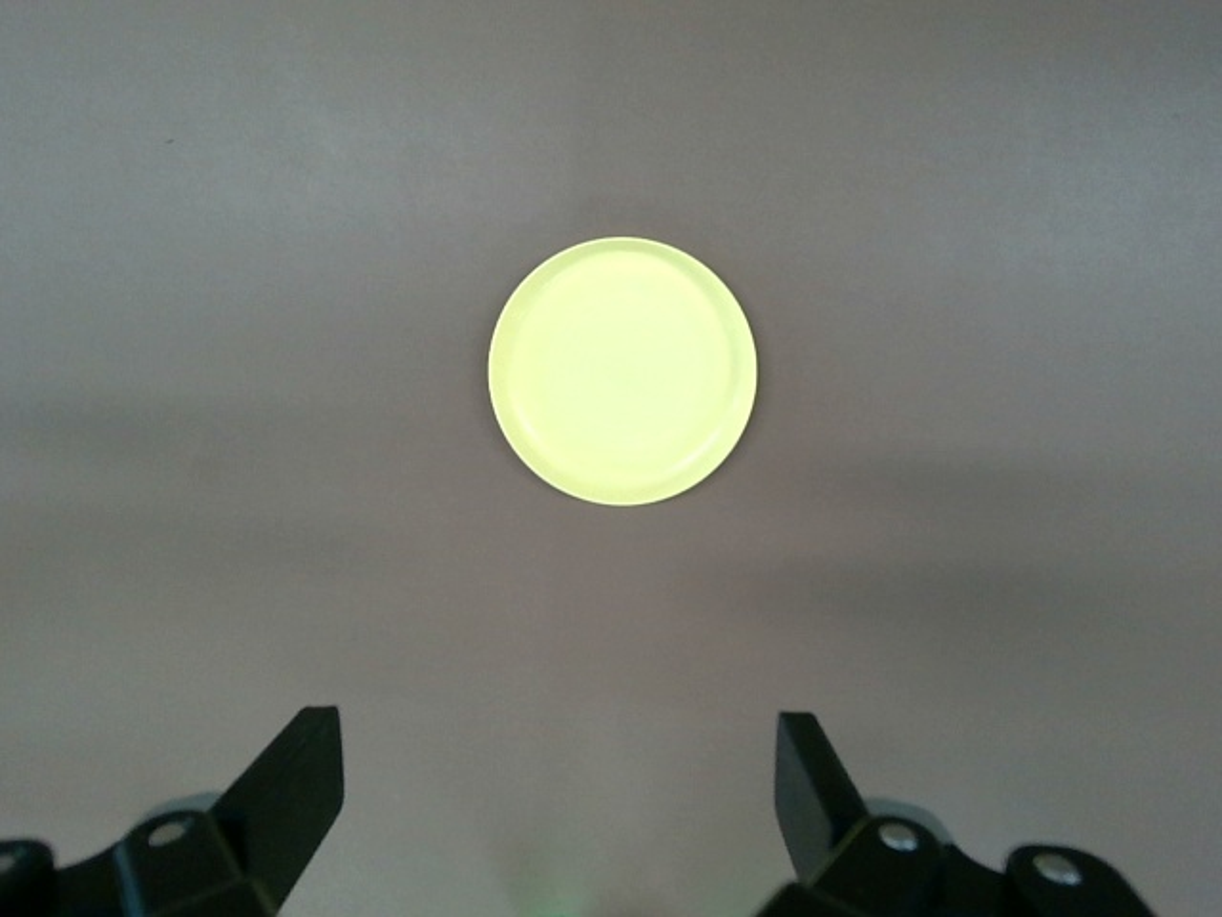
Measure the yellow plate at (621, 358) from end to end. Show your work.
True span ~ 18.6 cm
Edge pixels: (622, 239), (622, 505)
Span in the image = 505 - 239 = 266 px
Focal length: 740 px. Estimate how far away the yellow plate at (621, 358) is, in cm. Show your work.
Distance = focal length * true span / span in the image = 740 * 18.6 / 266 = 51.7 cm
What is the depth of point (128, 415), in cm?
55.1
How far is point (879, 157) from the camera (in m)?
0.488
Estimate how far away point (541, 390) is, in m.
0.531
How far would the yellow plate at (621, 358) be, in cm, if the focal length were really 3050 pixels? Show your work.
Distance = focal length * true span / span in the image = 3050 * 18.6 / 266 = 213.3 cm
